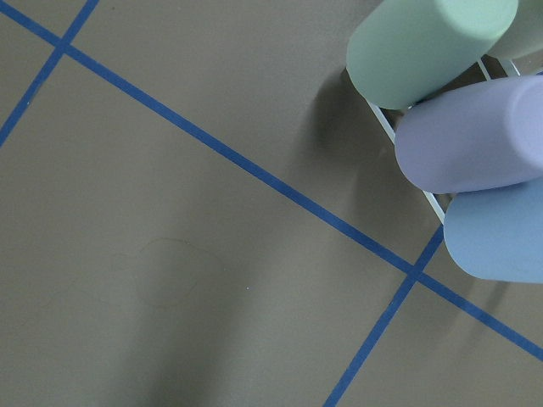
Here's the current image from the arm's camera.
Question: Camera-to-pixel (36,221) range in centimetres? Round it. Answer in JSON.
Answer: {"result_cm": 37}

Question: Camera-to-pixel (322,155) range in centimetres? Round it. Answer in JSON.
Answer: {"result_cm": 37}

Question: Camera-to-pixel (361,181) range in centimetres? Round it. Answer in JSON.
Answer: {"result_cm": 37}

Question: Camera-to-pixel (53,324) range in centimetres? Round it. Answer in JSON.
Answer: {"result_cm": 37}

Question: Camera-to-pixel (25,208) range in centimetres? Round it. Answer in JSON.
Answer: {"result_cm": 37}

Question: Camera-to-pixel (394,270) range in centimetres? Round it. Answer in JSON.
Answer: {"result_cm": 37}

